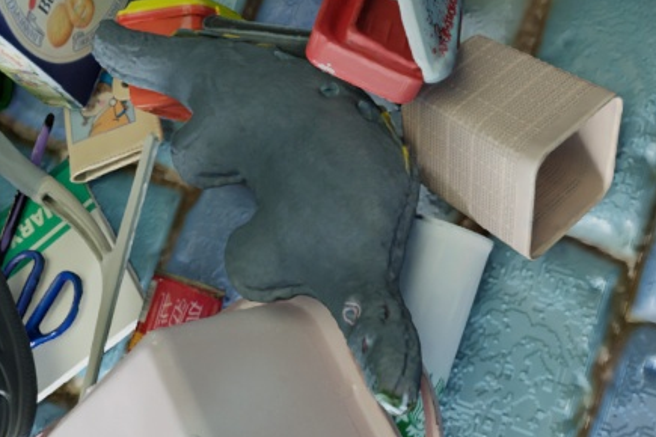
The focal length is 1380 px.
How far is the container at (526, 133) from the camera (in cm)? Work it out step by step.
Endpoints: (420, 92), (587, 213)
True span ~ 12.9 cm
Span in pixels = sqrt((587 - 420)**2 + (213 - 92)**2) = 206 px
Distance = focal length * true span / span in pixels = 1380 * 12.9 / 206 = 86.4 cm
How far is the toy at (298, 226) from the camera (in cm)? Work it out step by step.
Endpoints: (195, 37), (414, 406)
True span ~ 26.9 cm
Span in pixels = sqrt((414 - 195)**2 + (406 - 37)**2) = 429 px
Distance = focal length * true span / span in pixels = 1380 * 26.9 / 429 = 86.5 cm
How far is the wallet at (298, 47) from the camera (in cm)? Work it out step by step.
Endpoints: (211, 16), (414, 94)
True span ~ 15.0 cm
Span in pixels = sqrt((414 - 211)**2 + (94 - 16)**2) = 217 px
Distance = focal length * true span / span in pixels = 1380 * 15.0 / 217 = 95.4 cm
